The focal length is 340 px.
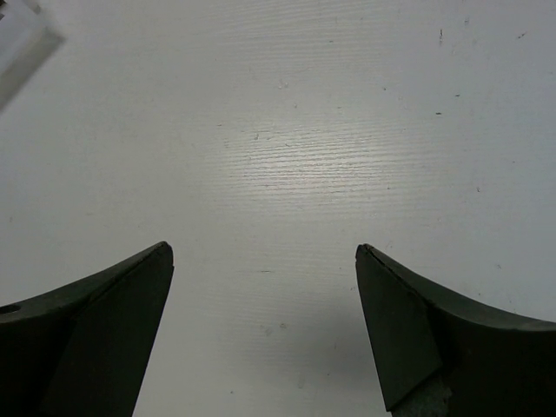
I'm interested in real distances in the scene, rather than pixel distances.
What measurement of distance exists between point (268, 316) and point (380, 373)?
208 millimetres

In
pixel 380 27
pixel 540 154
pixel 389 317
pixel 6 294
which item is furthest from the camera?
pixel 6 294

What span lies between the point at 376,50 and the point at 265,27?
11.0 centimetres

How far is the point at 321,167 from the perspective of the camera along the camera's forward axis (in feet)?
1.023

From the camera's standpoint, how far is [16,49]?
0.360 meters

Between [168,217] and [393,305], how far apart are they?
0.280 m

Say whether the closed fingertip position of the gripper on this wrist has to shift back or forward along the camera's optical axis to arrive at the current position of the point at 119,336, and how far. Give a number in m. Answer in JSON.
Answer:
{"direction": "back", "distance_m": 0.050}

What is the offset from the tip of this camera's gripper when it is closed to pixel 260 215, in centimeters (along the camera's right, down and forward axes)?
(-1.1, -1.5, 17.2)

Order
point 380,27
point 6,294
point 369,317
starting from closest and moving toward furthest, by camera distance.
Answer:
point 369,317, point 380,27, point 6,294

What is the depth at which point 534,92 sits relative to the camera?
0.279 metres

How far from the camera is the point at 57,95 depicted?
0.375 m

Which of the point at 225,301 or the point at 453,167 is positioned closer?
the point at 453,167

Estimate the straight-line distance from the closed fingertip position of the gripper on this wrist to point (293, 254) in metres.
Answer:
0.166

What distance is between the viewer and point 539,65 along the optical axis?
279 mm

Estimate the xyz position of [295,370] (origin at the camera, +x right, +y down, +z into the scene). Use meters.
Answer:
(0.016, 0.142, 0.307)

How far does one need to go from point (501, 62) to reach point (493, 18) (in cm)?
4.0

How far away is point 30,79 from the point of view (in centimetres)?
38.4

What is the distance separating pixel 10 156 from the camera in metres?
0.384

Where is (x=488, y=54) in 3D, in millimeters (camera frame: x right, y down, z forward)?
(180, -136, 288)

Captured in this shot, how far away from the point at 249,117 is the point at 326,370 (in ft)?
0.801

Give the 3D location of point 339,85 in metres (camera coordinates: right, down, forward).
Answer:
(0.056, -0.118, 0.312)

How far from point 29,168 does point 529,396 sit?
46.2 cm

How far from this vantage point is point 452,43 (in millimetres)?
294

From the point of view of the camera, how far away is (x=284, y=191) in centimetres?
31.7

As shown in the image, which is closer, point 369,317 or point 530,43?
point 369,317

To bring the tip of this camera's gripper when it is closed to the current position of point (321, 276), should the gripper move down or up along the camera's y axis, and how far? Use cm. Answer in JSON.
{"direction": "down", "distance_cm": 4.0}

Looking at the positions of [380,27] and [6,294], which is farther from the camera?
[6,294]
